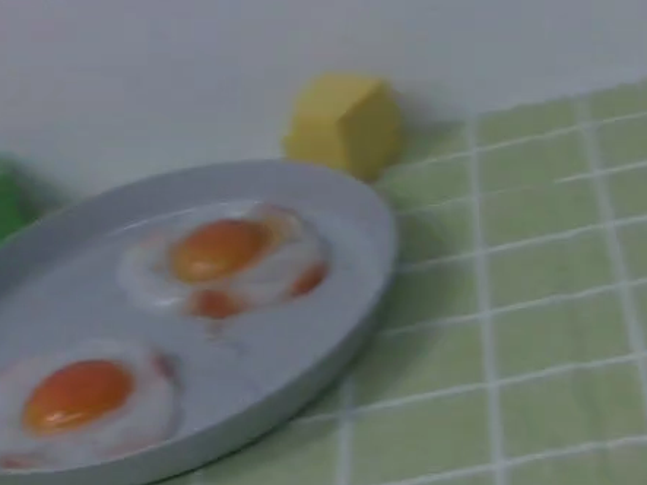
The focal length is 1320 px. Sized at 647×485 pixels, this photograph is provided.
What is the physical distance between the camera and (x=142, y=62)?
1.904ft

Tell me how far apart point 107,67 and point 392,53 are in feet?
0.40

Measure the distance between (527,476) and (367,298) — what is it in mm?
112

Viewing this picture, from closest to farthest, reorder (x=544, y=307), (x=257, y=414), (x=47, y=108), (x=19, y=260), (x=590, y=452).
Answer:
1. (x=590, y=452)
2. (x=257, y=414)
3. (x=544, y=307)
4. (x=19, y=260)
5. (x=47, y=108)

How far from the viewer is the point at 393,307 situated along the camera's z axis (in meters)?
0.47

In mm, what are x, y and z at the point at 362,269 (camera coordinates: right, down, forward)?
(14, 10, 486)

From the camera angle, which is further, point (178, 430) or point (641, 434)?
point (178, 430)

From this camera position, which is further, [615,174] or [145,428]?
[615,174]

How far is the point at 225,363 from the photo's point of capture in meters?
0.46

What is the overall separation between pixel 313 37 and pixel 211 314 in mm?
144

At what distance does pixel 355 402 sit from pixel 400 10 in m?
0.20

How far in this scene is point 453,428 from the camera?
403mm

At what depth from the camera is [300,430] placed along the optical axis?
423mm

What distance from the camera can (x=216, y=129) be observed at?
595mm

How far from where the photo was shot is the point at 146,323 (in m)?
0.50

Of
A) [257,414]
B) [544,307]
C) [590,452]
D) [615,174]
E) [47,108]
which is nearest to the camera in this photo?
[590,452]

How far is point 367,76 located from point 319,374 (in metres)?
0.17

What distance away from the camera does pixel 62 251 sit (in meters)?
0.55

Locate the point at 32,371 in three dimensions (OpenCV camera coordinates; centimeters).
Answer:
(-10.5, 4.7, 48.1)

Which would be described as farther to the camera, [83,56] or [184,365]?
[83,56]

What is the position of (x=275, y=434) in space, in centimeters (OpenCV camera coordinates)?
(-1.6, 6.2, 42.3)

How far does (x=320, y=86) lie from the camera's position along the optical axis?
560 millimetres

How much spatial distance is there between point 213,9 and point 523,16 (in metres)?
0.13
